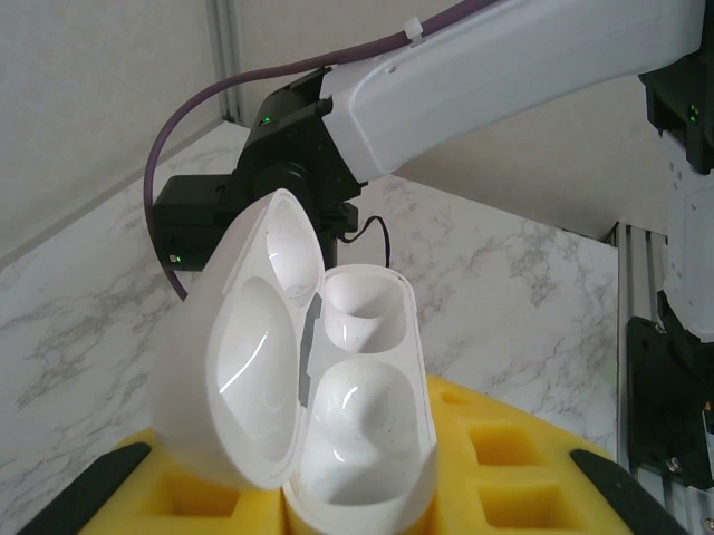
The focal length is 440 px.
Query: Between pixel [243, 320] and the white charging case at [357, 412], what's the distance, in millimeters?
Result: 23
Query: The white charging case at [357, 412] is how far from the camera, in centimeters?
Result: 6.6
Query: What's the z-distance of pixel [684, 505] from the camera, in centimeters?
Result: 39.6
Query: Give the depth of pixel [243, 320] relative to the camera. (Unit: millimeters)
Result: 60
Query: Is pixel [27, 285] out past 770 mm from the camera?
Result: nope
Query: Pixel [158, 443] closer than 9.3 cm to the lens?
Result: yep
